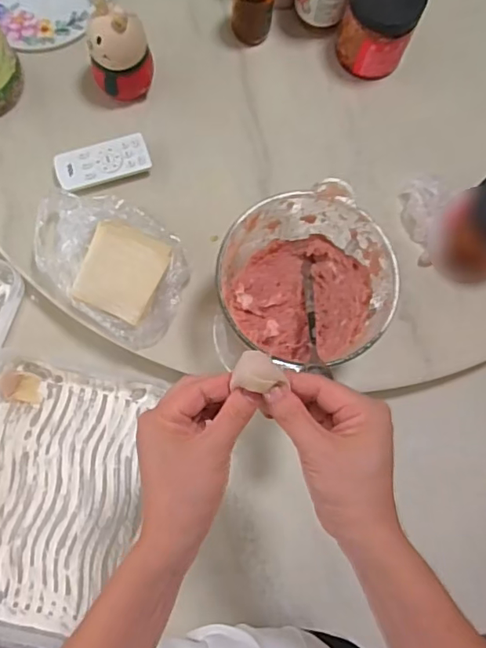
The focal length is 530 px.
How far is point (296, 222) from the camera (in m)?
0.504
